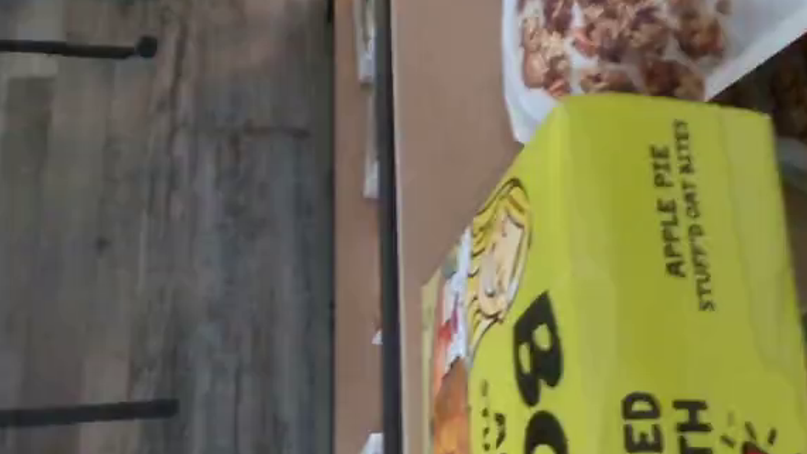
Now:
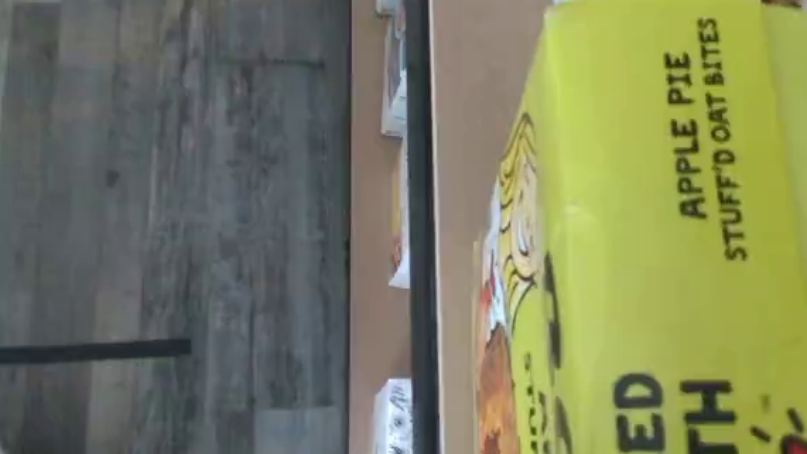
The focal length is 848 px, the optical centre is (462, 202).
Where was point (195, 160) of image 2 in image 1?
[184, 225]
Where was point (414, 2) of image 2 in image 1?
[385, 78]
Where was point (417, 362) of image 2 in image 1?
[389, 402]
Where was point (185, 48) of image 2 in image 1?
[175, 119]
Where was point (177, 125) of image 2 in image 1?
[166, 192]
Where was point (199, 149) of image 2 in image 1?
[188, 214]
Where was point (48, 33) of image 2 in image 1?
[42, 106]
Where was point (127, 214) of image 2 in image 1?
[117, 279]
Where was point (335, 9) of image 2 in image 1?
[319, 79]
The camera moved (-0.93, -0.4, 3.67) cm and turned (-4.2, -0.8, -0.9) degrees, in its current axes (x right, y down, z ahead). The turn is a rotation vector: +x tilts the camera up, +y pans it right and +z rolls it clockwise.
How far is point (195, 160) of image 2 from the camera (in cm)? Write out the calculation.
In image 1: (184, 225)
Lens distortion: small
With the camera's turn undone = (184, 225) rotated by (4.2, 0.8, 0.9) degrees = (197, 159)
Disparity in x = 197 − 195 = 2 px, too small to triangulate
Estimated depth ≈ 102.9 cm
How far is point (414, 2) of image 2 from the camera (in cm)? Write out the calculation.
In image 1: (385, 78)
Lens distortion: small
With the camera's turn undone = (385, 78) rotated by (4.2, 0.8, 0.9) degrees = (398, 13)
Disparity in x = 398 − 414 = -16 px
Pixels from centre = 398 − 462 = -64 px
Depth = (focal length × move right − pixels from centre × move ahead) ÷ disparity = (848 × (-0.93) − (-64) × 3.67) ÷ (-16) = (-788.64 − (-234.88)) ÷ (-16) = -553.76 ÷ (-16) = 34.6 cm
